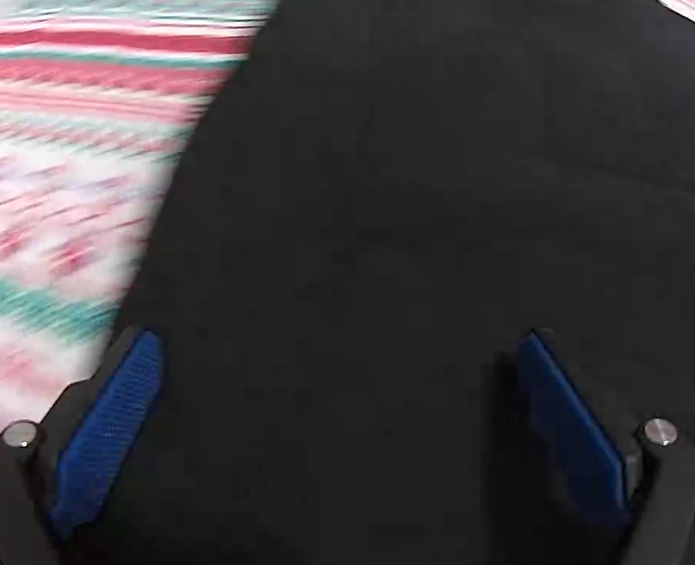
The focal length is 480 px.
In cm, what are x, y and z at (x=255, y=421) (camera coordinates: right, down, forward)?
(-2.3, 3.6, 11.8)

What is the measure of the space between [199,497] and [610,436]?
0.305 feet

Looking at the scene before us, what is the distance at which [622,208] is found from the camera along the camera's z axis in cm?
15.7

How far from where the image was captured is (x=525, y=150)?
0.544 feet

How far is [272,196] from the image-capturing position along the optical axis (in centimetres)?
15.0

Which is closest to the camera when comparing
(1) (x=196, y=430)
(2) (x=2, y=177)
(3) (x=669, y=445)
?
(3) (x=669, y=445)

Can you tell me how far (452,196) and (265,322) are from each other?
73 millimetres

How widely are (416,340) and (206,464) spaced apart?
6.5 centimetres

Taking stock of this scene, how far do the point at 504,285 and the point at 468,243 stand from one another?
18 millimetres

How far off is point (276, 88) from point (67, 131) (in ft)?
0.292

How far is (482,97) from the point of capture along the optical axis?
0.580 ft

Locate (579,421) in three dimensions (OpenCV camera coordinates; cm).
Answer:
(4.5, 2.8, 8.3)

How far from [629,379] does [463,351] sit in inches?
2.23

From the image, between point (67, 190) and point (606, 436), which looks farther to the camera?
point (67, 190)

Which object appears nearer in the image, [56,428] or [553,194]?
[56,428]

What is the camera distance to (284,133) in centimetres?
16.2

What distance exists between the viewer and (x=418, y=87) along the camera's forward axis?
0.579ft

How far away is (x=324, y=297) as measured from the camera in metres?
0.135

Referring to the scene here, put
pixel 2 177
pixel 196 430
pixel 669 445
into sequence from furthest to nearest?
pixel 2 177 → pixel 196 430 → pixel 669 445

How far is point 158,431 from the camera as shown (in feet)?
0.373

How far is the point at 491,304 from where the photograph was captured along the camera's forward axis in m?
0.137

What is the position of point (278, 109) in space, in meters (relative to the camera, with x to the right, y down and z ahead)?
(-0.026, -0.063, 0.167)

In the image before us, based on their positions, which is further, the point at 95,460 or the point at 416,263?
the point at 416,263
